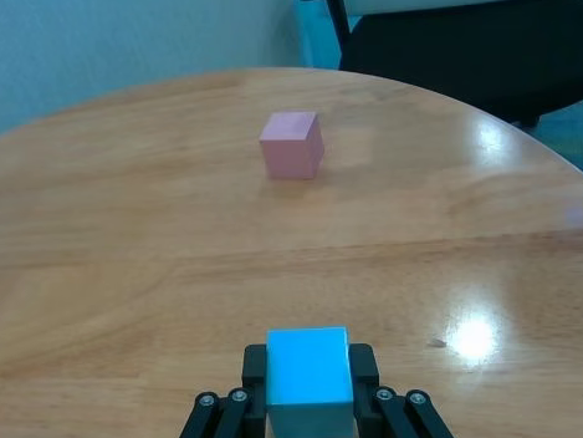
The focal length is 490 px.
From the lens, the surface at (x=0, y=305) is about 282 millimeters away.
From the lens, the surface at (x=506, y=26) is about 1094 millimeters away.
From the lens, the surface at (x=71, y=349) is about 248 millimeters away.
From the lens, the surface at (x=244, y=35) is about 989 millimeters away.
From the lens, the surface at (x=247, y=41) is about 1008 millimeters away.
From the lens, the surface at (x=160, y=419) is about 209 millimeters away.
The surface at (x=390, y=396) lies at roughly 147 millimeters from the camera.
